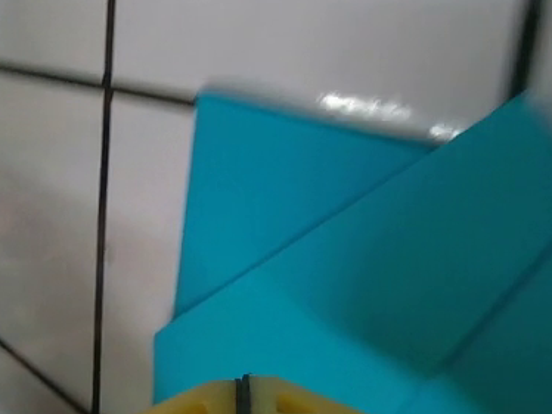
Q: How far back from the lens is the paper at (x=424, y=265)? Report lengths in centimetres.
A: 9.9
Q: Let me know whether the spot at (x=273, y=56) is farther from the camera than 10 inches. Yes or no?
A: no
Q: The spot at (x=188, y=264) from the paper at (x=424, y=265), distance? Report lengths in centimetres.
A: 5.9
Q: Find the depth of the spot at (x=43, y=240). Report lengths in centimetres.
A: 17.9
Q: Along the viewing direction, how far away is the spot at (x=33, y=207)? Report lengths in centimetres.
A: 18.0
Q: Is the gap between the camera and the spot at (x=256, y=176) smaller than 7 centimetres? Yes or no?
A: no
